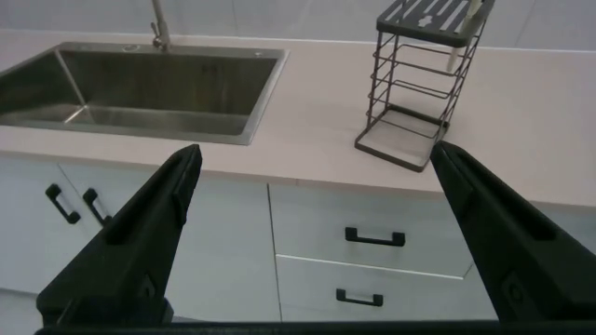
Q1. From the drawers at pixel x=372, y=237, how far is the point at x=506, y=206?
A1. Roughly 40.1 centimeters.

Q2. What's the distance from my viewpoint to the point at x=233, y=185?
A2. I'd say 42.2 centimeters.

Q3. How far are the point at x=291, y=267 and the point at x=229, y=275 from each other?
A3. About 14.0 centimeters.

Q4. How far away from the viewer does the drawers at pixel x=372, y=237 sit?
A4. It's roughly 47.5 centimeters from the lens.

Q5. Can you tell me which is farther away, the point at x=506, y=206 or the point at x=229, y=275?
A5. Farther: the point at x=229, y=275

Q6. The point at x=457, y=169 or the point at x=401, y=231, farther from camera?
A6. My answer is the point at x=401, y=231.

